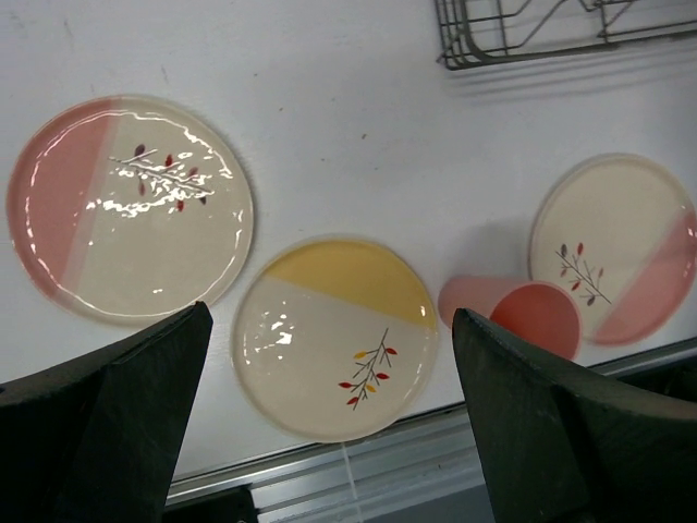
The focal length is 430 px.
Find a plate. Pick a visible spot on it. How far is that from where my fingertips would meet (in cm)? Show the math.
Where the fingertips would meet: pixel (330, 315), depth ≈ 14.9 cm
Plate: pixel (334, 332), depth ≈ 43.3 cm
Ahead = object depth − fingertip depth = 43.3 − 14.9 = 28.4 cm
Right of the fingertips ≈ -0.6 cm
Down from the fingertips ≈ 5.2 cm
Straight-line distance = √(ahead² + right² + down²) = √(28.4² + (-0.6)² + 5.2²) = 28.9 cm
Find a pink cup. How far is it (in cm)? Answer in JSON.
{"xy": [536, 309], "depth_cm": 37.4}
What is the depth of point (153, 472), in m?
0.107
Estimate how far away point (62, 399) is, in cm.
7.4
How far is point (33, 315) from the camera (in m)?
0.389
